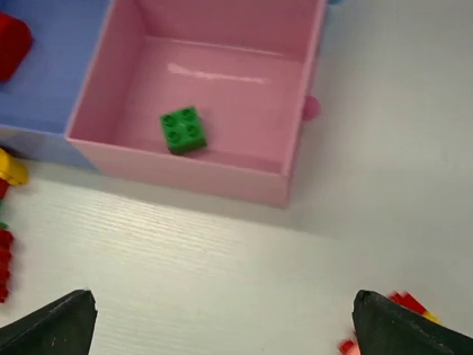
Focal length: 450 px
Question: Which way — right or left — should the gripper move to line up with the green brick @ (181,126)?
Answer: Left.

Question: vertically in the picture, does the green brick @ (181,126) go down or up to reach the pink tray @ (229,51)?
Answer: Up.

